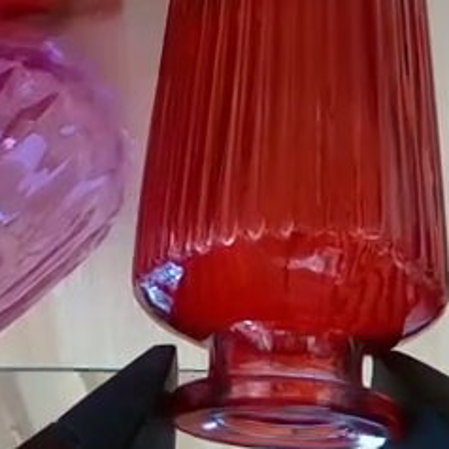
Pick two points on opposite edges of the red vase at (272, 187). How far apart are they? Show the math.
Actual size ≈ 5.0 cm
Edges: (144, 187), (440, 187)
Size in the image = 440 - 144 = 296 px
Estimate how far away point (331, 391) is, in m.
0.09
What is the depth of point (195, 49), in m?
0.11
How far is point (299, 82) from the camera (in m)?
0.10
